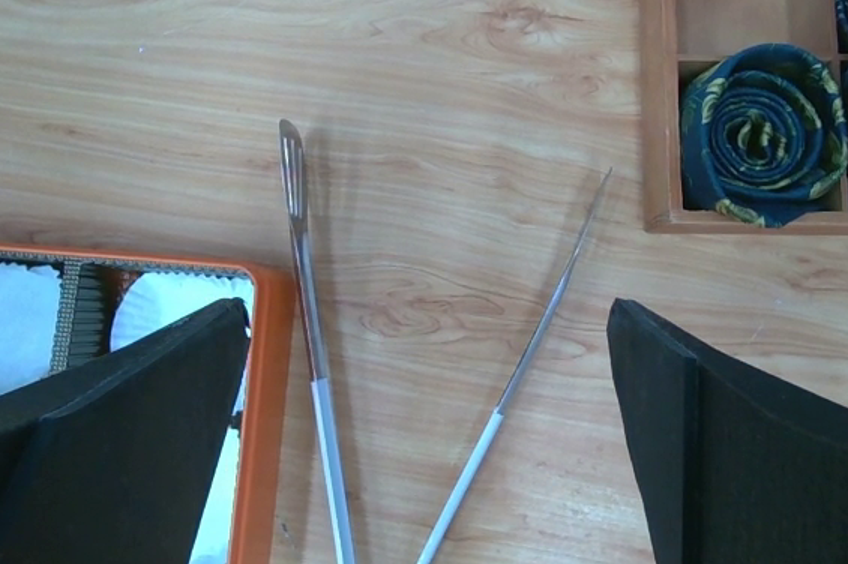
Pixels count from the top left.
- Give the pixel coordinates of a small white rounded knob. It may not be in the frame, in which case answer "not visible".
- not visible
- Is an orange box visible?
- yes
